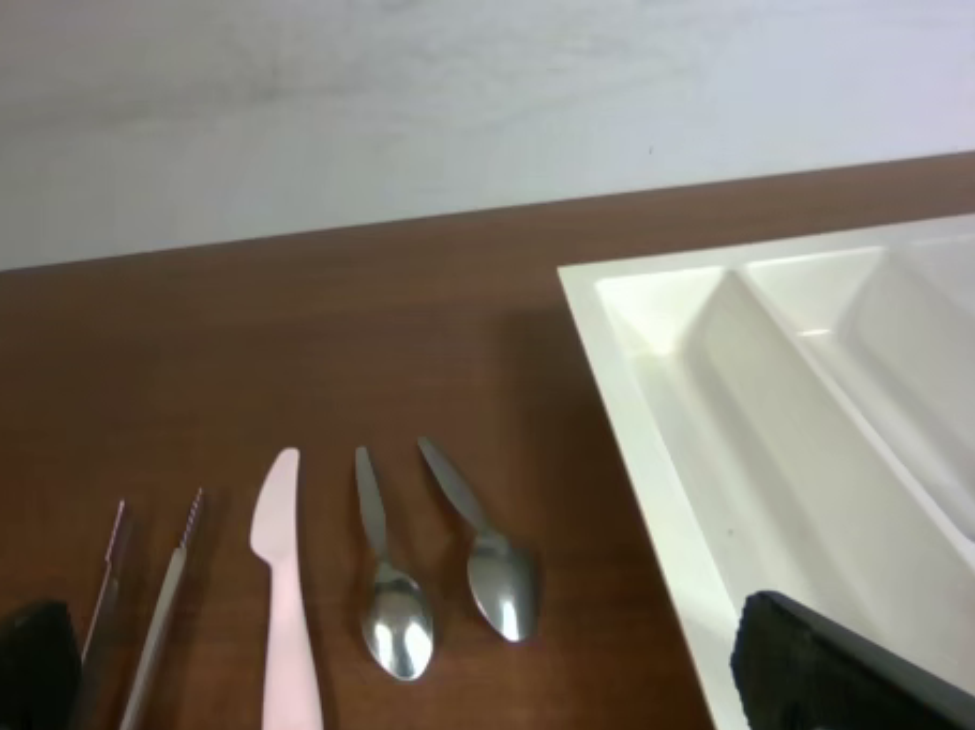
jaw tip to the utensil near <502, 576> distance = 19 centimetres
jaw tip to the small spoon near <397, 621> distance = 18 centimetres
